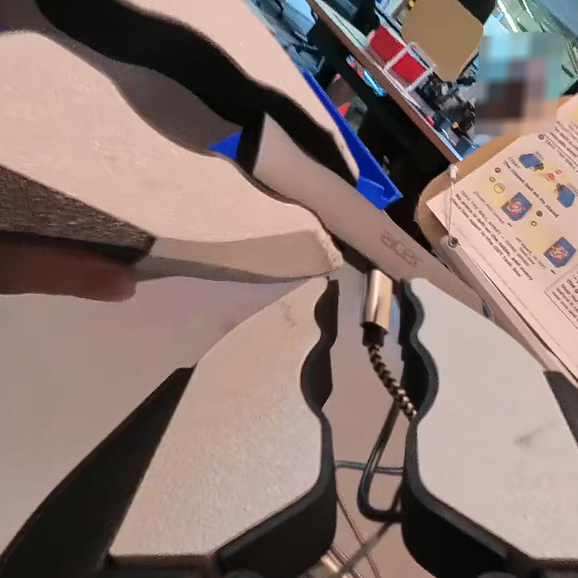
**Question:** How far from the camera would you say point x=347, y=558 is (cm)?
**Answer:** about 27.1cm

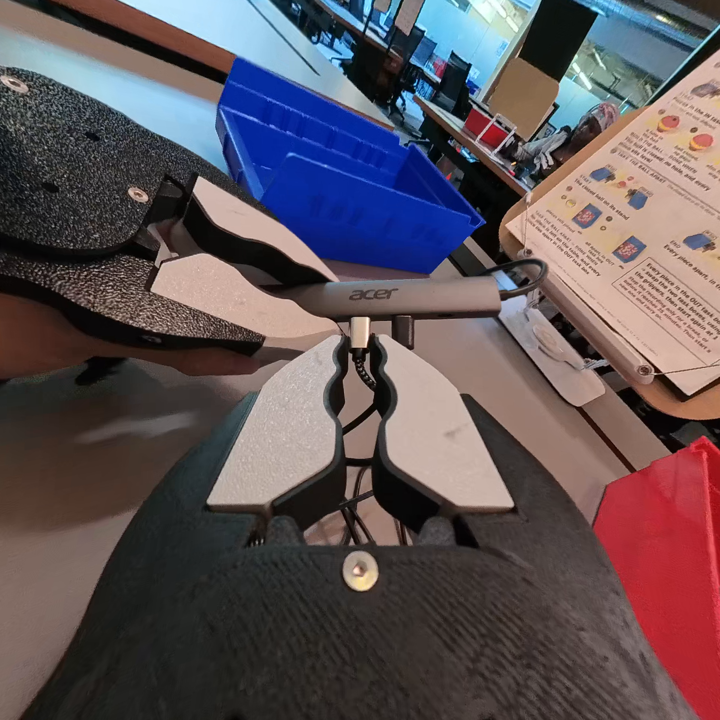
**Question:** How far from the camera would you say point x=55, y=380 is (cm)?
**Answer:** about 16.9cm

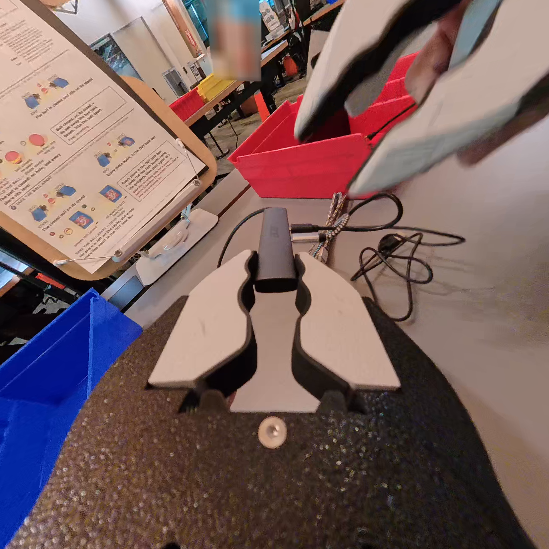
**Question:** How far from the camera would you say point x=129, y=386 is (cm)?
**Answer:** about 6.2cm

